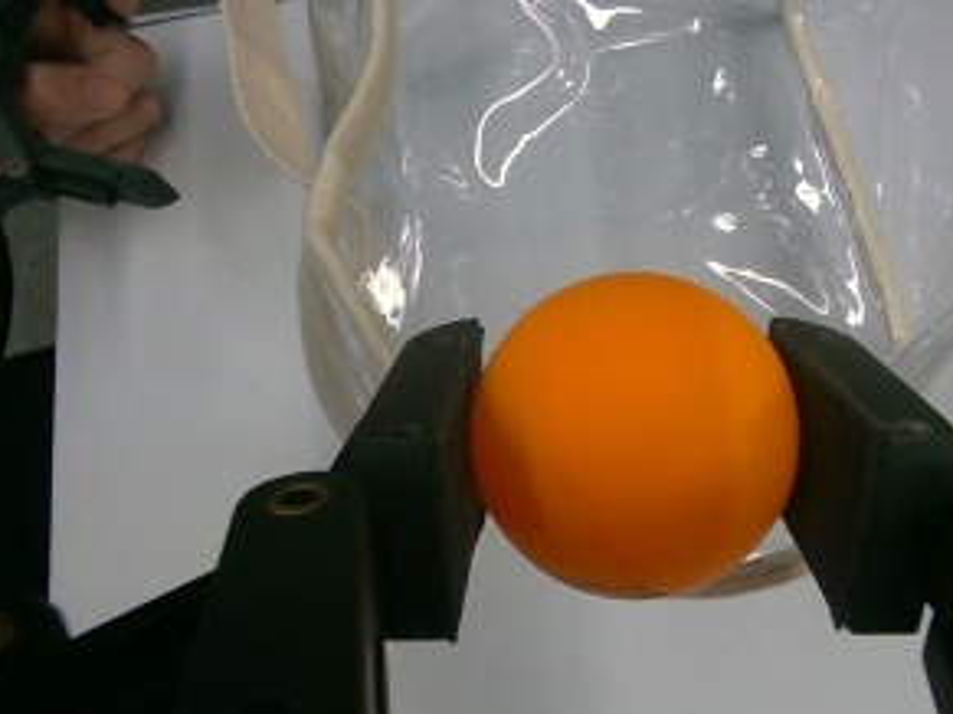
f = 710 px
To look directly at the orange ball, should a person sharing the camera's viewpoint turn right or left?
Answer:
Right
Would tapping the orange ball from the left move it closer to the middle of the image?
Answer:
No
